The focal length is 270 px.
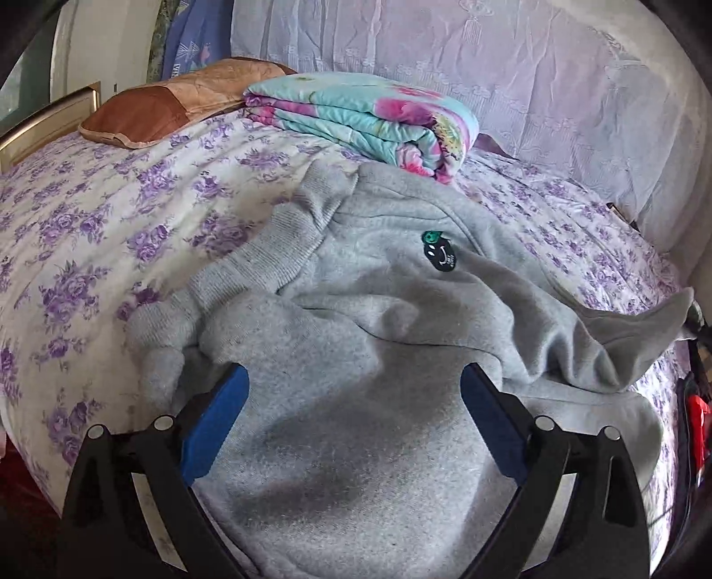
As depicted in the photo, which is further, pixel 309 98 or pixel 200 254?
pixel 309 98

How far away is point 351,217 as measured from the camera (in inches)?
7.64

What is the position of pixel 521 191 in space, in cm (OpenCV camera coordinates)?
(41.7, -25.1, 55.5)

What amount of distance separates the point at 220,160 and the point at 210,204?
0.345ft

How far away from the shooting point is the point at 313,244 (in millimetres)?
173

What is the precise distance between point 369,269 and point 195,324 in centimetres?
12.6

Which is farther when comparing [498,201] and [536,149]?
[536,149]

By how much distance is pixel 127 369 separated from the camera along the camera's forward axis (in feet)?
0.389

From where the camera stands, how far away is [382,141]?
39.6cm

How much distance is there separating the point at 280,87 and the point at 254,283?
484mm

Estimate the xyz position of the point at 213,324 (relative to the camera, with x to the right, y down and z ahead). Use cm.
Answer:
(-6.8, 1.5, 12.0)

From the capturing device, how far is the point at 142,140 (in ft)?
0.996

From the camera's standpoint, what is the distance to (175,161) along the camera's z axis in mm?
271

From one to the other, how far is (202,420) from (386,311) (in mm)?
127

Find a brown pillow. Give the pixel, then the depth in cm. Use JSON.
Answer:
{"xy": [178, 103], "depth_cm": 33.9}

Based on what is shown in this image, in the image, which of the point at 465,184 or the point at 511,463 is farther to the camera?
the point at 465,184

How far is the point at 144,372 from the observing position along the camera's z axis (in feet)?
0.312

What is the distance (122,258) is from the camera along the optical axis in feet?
0.551

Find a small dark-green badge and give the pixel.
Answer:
[438,252]
